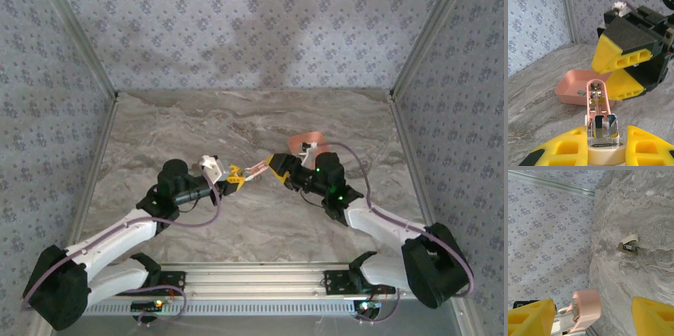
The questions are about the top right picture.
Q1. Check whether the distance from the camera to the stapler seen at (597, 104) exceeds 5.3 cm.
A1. Yes.

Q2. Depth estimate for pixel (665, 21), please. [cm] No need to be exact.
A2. Approx. 15 cm.

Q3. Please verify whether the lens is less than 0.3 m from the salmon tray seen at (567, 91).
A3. No.

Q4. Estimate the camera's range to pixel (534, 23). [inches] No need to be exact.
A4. Approx. 25 in.

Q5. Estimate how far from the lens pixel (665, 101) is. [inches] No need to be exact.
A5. Approx. 15 in.

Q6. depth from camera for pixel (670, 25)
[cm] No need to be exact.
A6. Approx. 15 cm.

